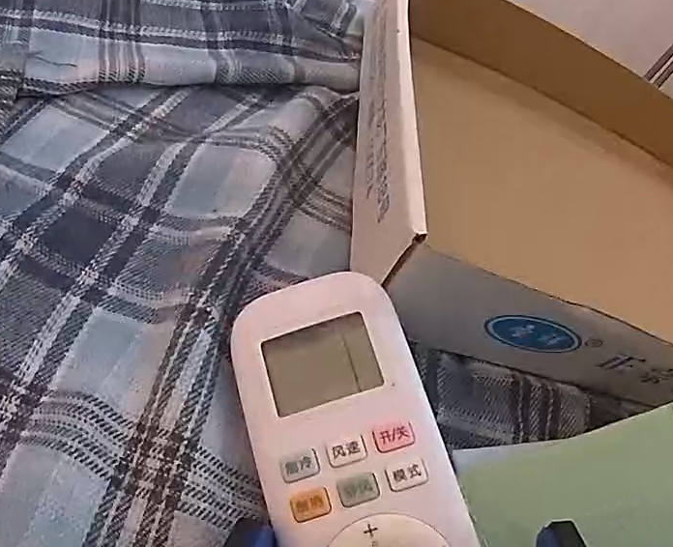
Question: What's the camera's distance to the surface at column 227, row 520? Use a full sentence.
Answer: The image puts the surface at column 227, row 520 at a depth of 12.2 centimetres.

Question: What's the camera's distance to the surface at column 123, row 444? Use a full sentence.
Answer: From the viewpoint of this photo, the surface at column 123, row 444 is 12.2 centimetres away.

Question: Camera-to-surface at column 512, row 296 range? Use a full sentence.
Answer: The camera sees the surface at column 512, row 296 at a depth of 14.9 centimetres.

Question: Which one is more distant from the lens: the surface at column 669, row 292 or the surface at column 287, row 451? Use a full sentence.
Answer: Between the surface at column 287, row 451 and the surface at column 669, row 292, the one that lies farther from the camera is the surface at column 669, row 292.

Question: What is the depth value of the surface at column 563, row 432? Use a full sentence.
Answer: The z-distance from the camera to the surface at column 563, row 432 is 16.8 centimetres.

Question: From the surface at column 287, row 451, how far is the surface at column 227, row 520? Use a full sentence.
Answer: In the real scene, the surface at column 287, row 451 and the surface at column 227, row 520 are separated by 2.1 centimetres, point to point.

Question: Range to the surface at column 424, row 268? Use a full sentence.
Answer: Along the camera's viewing axis, the surface at column 424, row 268 is 14.3 centimetres out.

